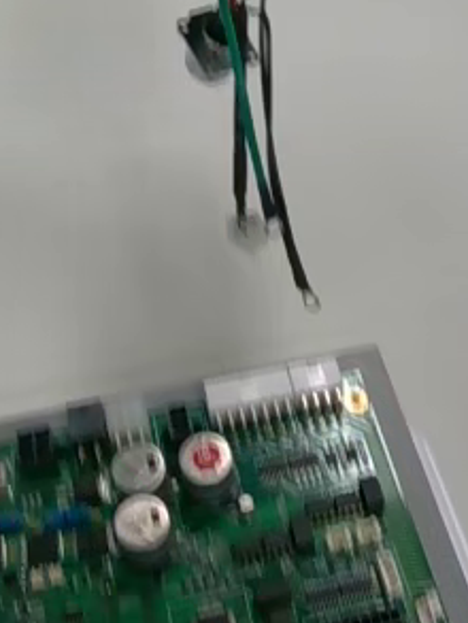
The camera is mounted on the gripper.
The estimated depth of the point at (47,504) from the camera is 28.7cm.
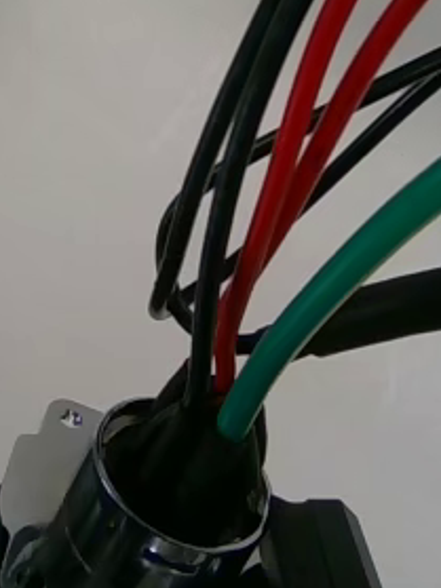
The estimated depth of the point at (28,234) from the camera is 34.5cm.
